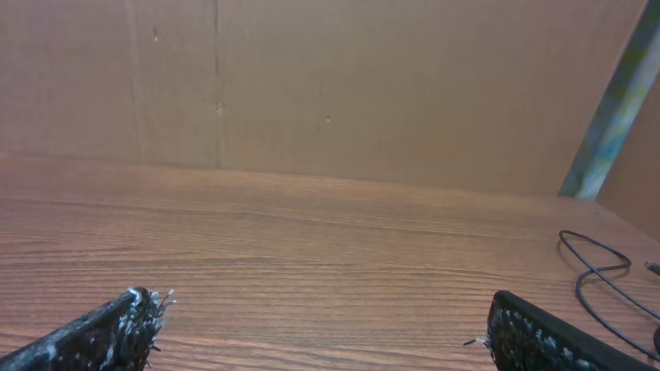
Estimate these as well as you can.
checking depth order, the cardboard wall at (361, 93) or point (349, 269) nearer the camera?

Point (349, 269).

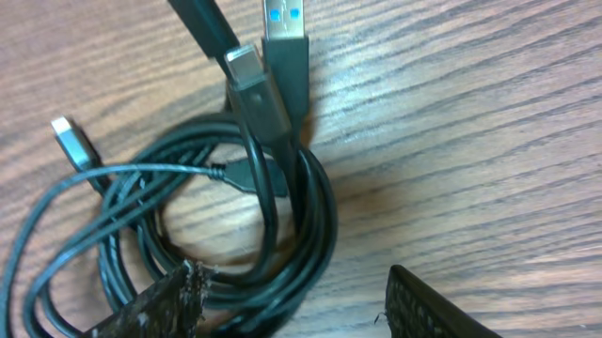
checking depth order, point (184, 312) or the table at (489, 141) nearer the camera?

Point (184, 312).

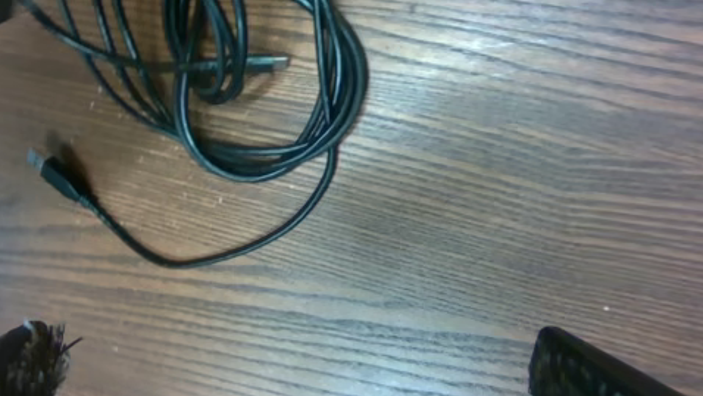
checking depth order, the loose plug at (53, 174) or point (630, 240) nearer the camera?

Point (630, 240).

